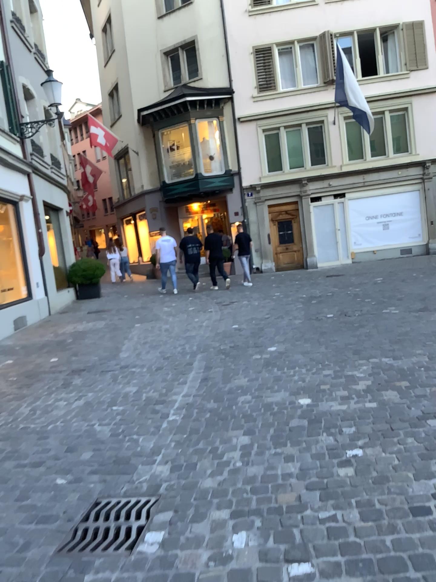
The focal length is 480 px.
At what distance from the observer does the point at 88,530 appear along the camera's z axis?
2346 millimetres

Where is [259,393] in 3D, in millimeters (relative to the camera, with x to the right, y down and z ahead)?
(338, 876, 3908)

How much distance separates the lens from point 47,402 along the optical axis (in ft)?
14.1

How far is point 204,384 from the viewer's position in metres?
4.38

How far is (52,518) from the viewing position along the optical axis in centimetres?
245

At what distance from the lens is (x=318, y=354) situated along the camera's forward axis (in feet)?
15.8

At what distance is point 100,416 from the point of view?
12.5ft

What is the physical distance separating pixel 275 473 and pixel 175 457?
0.68 meters

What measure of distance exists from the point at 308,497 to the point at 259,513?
10.1 inches

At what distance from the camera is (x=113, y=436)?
340cm

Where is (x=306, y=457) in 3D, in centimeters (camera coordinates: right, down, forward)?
(50, 96, 270)

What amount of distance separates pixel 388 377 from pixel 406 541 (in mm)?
2053

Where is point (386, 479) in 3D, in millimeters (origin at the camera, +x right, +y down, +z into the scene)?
(819, 944, 2348)

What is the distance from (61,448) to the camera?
3299 millimetres

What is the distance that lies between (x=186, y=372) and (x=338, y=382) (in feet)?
5.26

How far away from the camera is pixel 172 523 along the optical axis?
2.28 m
